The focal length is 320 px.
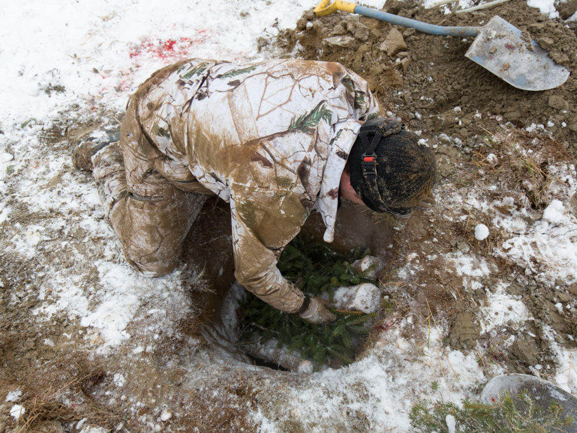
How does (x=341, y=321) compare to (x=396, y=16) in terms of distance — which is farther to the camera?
(x=396, y=16)

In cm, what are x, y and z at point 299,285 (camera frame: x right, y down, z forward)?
(11, 68, 315)

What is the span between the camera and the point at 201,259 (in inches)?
122

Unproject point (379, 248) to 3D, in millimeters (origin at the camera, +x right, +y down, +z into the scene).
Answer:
(844, 296, 2978)

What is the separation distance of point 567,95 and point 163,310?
380 centimetres

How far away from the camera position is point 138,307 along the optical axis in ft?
8.33

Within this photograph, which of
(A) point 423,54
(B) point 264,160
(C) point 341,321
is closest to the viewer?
(B) point 264,160

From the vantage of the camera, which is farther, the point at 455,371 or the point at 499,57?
the point at 499,57

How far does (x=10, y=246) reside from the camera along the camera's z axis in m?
2.64

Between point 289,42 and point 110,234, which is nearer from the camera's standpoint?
point 110,234

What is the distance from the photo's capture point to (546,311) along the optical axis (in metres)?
2.26

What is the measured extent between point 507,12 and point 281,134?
2.86 metres

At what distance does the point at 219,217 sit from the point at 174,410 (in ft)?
5.69

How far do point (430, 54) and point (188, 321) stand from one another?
334 cm

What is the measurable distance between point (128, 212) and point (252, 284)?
1226 millimetres

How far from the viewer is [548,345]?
2173 mm

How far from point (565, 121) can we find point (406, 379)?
2.48 m

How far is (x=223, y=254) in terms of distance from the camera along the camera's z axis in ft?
11.0

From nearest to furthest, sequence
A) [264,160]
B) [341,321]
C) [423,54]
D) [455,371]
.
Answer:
[264,160], [455,371], [341,321], [423,54]

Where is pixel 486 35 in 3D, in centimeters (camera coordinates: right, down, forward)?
(177, -161, 285)

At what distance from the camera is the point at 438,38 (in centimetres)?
312

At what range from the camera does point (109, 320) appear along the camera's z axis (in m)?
2.44

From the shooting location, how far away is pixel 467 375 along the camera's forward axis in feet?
7.20
